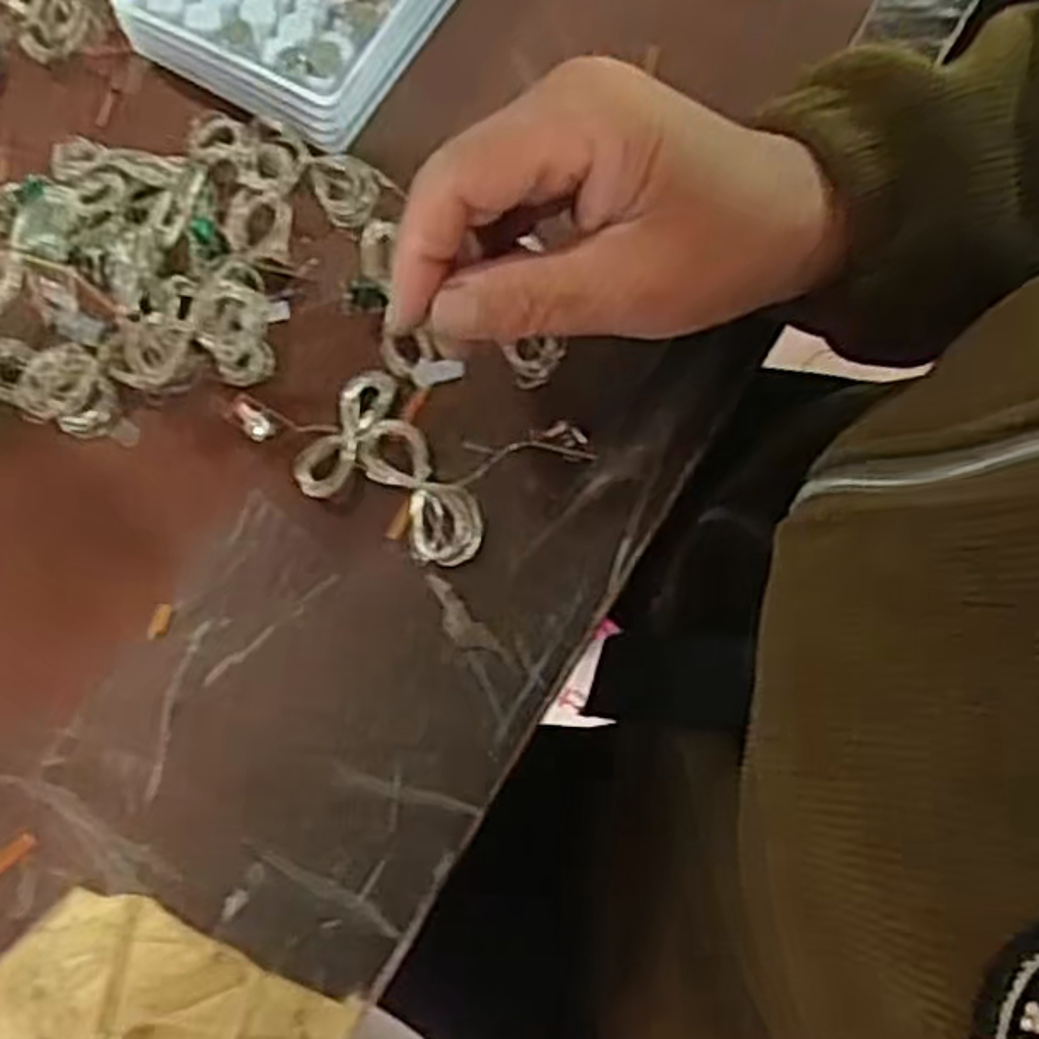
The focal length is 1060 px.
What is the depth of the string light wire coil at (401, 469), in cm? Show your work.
Opposite edges: (314, 439), (479, 551)
Physical size: about 6.5 cm
Size in the image = sqrt((479 - 314)^2 + (551 - 439)^2) = 199 px
Depth = focal length * physical size / size in the image = 1060 * 6.5 / 199 = 34.6 cm
